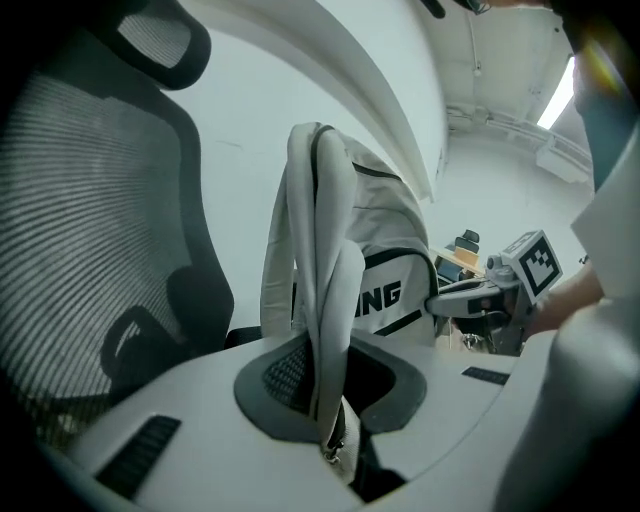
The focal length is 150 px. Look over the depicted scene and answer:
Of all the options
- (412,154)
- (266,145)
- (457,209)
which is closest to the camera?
(266,145)

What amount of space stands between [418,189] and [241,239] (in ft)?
6.376

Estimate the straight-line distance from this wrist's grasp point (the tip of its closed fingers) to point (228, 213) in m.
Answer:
0.414

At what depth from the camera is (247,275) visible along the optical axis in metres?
0.489

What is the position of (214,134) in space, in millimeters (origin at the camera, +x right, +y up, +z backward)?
(-262, 298, -264)

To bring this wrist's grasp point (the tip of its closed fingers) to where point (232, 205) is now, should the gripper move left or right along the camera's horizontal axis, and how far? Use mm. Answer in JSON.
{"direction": "left", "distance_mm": 255}

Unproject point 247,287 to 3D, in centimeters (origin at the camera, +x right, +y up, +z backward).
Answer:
(-26.4, -11.5, -50.3)

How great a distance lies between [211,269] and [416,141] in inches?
49.05

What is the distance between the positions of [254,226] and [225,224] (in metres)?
0.089

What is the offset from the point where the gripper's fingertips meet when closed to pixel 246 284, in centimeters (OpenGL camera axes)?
(-27.2, -4.9, -38.8)

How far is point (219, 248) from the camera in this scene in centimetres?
38.9

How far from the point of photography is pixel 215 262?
278 millimetres

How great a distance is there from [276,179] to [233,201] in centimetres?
14.9

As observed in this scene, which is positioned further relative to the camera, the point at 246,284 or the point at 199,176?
the point at 246,284

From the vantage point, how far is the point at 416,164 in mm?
1064

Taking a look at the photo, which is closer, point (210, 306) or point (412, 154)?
point (210, 306)

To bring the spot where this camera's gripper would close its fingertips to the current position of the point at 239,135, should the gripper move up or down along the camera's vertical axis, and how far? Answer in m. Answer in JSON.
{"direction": "up", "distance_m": 0.370}

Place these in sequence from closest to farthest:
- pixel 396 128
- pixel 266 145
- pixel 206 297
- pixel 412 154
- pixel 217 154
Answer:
pixel 206 297
pixel 217 154
pixel 266 145
pixel 396 128
pixel 412 154

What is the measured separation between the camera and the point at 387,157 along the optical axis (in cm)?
81.9

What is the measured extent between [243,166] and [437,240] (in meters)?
3.261

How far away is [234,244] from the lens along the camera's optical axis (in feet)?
1.381

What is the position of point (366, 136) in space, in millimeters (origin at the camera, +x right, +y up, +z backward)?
(225, 593, -619)

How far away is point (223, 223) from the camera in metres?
0.374

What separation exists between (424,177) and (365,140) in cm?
109.3

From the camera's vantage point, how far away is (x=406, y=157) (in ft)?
3.285

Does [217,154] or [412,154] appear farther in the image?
[412,154]

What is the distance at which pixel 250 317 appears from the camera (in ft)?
1.832
